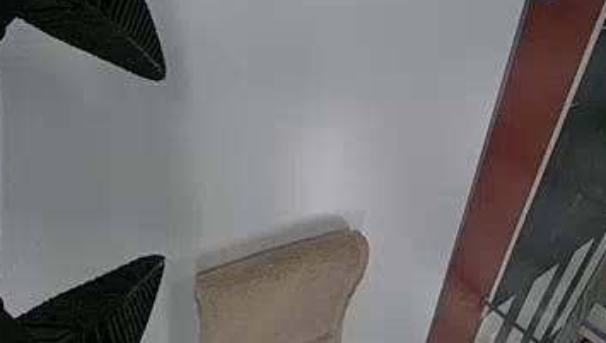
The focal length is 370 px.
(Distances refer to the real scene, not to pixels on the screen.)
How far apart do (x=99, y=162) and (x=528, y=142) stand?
2.746 meters

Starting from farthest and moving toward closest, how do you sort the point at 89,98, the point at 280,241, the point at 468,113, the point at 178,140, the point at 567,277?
the point at 567,277 > the point at 468,113 > the point at 280,241 > the point at 178,140 > the point at 89,98

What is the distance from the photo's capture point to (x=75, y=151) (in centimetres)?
21.8

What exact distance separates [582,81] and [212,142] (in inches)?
119.15

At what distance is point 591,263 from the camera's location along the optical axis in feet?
16.400

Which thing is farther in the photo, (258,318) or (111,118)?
(258,318)

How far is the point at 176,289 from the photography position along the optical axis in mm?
303

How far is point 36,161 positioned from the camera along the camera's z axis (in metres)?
0.209

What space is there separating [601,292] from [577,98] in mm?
5464

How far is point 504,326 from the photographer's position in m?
3.902

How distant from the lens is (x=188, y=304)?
317mm

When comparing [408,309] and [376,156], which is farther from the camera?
[408,309]

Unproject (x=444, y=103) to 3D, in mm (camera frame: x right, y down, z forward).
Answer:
(151, -73, 389)

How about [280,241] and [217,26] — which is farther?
[280,241]

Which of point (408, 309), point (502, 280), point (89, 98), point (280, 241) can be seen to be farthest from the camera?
point (502, 280)

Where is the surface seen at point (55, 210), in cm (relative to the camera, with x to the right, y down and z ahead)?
(-15.0, 2.4, 22.6)

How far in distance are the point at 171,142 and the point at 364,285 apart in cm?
31.4

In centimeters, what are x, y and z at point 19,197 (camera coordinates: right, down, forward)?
(-16.2, 1.5, 21.2)

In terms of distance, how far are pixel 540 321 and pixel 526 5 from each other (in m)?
4.457

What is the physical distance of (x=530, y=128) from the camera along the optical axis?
236.0cm

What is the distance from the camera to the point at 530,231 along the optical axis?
3.124 meters

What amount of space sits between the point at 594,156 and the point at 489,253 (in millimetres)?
1463

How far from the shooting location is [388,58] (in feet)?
1.047
